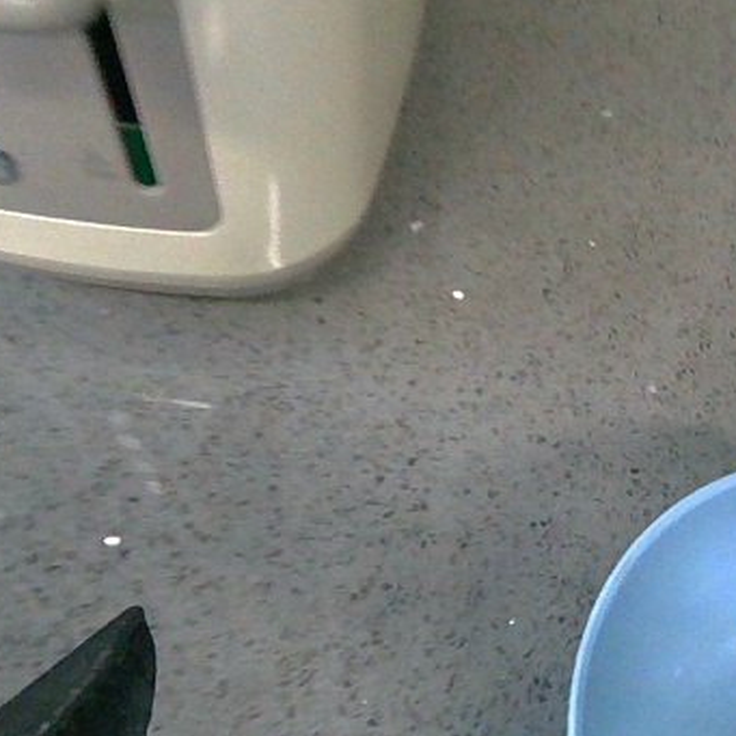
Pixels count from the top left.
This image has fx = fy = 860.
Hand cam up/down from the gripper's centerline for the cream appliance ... up
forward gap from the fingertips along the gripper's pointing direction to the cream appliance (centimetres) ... 13.3
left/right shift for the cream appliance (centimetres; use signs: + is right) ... -6.9
